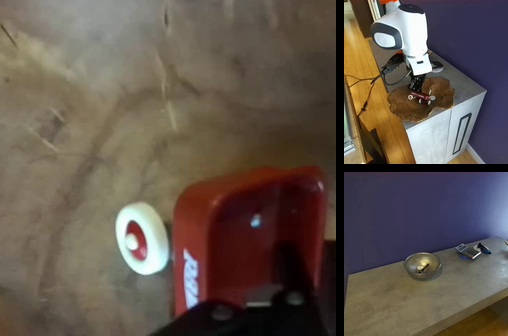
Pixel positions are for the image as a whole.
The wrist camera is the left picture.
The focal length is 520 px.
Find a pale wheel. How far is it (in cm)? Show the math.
Location: (142, 238)
Opposite edges: (130, 204), (154, 273)
Size in pixels = sqrt((154 - 130)^2 + (273 - 204)^2) = 73 px
Physical size: about 2.5 cm
Depth = focal length * physical size / size in pixels = 520 * 2.5 / 73 = 17.8 cm
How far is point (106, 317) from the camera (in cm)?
18.7
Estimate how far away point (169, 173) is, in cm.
18.1
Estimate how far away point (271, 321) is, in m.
0.123
